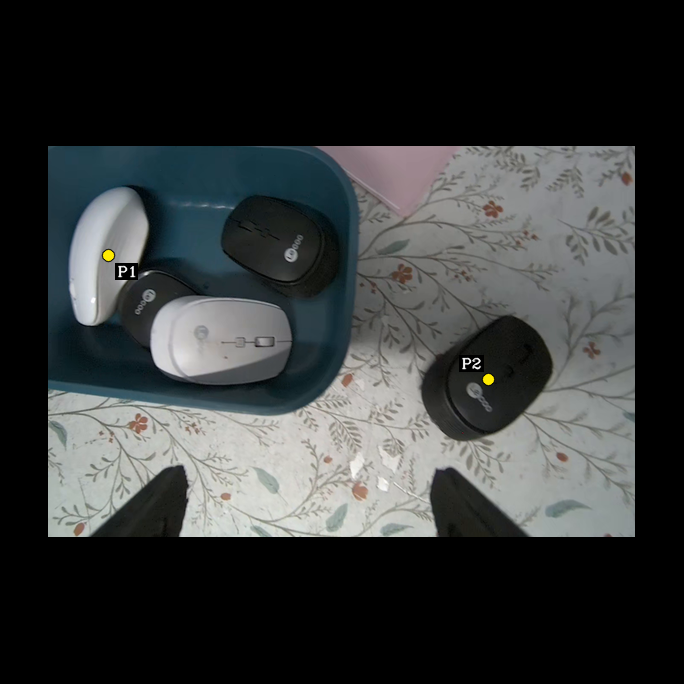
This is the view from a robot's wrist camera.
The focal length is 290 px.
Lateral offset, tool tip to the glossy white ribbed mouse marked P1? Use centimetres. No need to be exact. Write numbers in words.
Left fifteen centimetres
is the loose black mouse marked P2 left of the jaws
No
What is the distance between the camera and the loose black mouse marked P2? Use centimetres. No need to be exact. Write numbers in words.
Twenty centimetres
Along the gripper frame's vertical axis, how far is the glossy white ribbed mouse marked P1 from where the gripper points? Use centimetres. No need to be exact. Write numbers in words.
Up three centimetres
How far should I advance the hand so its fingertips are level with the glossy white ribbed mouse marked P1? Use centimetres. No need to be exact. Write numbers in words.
Fifteen centimetres
